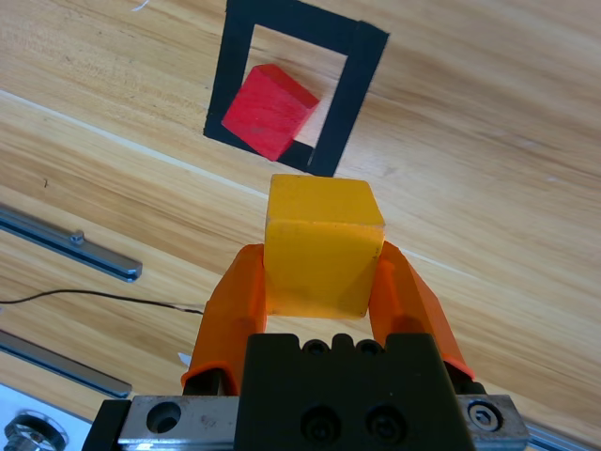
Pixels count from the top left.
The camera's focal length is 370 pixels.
which is deeper the yellow cube at 319,246 or the point at 252,124
[a] the point at 252,124
[b] the yellow cube at 319,246
[a]
In three-dimensional space, how far apart are the red cube at 273,110 and the tape square at 353,92?
[a] 0.107 m
[b] 0.059 m
[b]
How far from the camera would you say the tape square at 353,92 is?
[a] 0.237 m
[b] 0.481 m
[a]
Tell me: the red cube at 273,110 or the point at 179,264, which is nearer the camera?
[a] the red cube at 273,110
[b] the point at 179,264
[a]
Quick one: depth of the point at 432,315?
[a] 0.064 m
[b] 0.040 m
[c] 0.101 m
[c]
Estimate the distance from the camera to the point at 54,349.
[a] 1.348 m
[b] 0.771 m
[c] 0.440 m
[d] 2.359 m
[c]
How far is the point at 432,315 to the yellow cube at 319,246?
[a] 0.094 m
[b] 0.143 m
[c] 0.041 m
[d] 0.062 m
[c]
